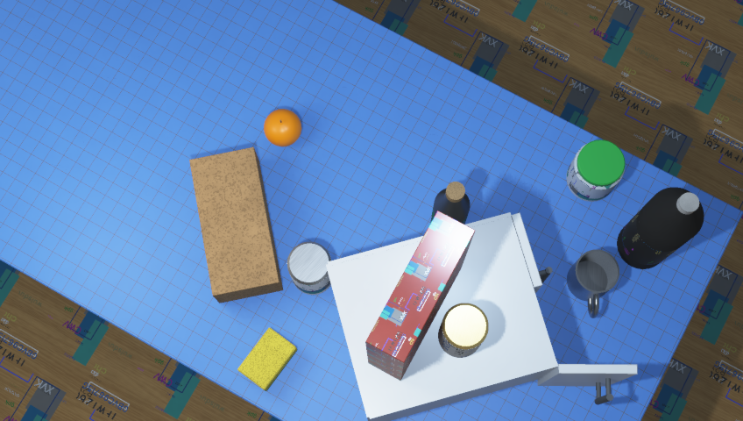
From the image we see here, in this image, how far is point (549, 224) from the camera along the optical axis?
1.957 meters

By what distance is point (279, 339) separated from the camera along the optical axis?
73.93 inches

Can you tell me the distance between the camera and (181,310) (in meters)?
1.928

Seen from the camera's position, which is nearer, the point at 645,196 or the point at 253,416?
the point at 645,196

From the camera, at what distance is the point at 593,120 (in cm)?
268.5

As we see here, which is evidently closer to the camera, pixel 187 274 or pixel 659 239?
pixel 659 239

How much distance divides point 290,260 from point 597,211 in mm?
559

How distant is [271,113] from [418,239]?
0.416m

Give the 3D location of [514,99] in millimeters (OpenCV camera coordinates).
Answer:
(262, -202, 2012)

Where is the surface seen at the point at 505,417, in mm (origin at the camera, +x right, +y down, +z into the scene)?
(228, 352, 1879)

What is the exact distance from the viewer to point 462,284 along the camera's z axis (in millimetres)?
1689

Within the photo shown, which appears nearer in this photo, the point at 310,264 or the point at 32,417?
the point at 310,264

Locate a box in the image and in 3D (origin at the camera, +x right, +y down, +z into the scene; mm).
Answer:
(236, 225), at (-230, 26, 1877)

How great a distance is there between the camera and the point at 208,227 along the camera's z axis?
187.7cm

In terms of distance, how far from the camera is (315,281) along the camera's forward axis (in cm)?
182.7

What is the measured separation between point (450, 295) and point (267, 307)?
390 millimetres

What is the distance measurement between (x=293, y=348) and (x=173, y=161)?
411mm

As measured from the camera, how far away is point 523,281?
1.689 meters

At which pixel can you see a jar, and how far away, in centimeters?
(596, 170), 186.5 centimeters
